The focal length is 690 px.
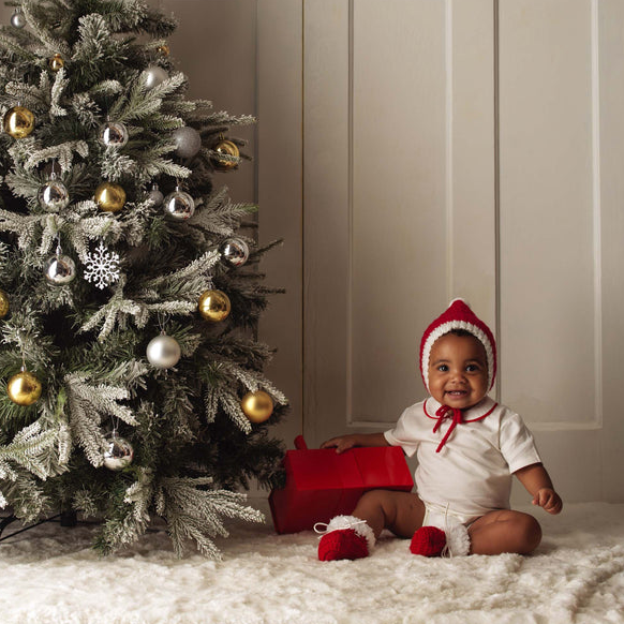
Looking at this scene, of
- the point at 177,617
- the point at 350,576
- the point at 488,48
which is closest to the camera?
the point at 177,617

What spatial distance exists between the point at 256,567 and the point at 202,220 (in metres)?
0.67

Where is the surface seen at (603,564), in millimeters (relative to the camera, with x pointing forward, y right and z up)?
(1257, 530, -460)

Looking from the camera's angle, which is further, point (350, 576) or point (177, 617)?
point (350, 576)

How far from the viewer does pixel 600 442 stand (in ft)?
6.21

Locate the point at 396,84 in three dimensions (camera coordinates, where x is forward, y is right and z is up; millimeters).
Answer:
(1894, 230, 622)

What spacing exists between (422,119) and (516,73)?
0.92 feet

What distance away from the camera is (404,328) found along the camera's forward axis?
1902 mm

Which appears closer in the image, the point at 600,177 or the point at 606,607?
the point at 606,607

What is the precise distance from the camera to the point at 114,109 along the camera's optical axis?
135 centimetres

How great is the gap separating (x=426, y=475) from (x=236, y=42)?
1.25 meters

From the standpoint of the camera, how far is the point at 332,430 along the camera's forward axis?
1.90 metres

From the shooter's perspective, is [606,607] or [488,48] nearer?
[606,607]

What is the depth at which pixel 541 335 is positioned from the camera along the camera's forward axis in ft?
6.22

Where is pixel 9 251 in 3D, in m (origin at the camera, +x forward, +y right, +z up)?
(1.33, -0.58, 0.12)

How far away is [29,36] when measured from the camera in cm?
145

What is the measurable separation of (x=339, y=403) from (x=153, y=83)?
37.9 inches

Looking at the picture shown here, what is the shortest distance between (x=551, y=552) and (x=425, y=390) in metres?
0.60

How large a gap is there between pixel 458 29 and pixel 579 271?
735mm

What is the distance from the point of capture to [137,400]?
134 centimetres

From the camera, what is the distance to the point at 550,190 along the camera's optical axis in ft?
6.20

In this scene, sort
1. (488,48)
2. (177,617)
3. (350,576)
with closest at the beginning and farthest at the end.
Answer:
1. (177,617)
2. (350,576)
3. (488,48)

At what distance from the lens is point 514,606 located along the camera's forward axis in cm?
106
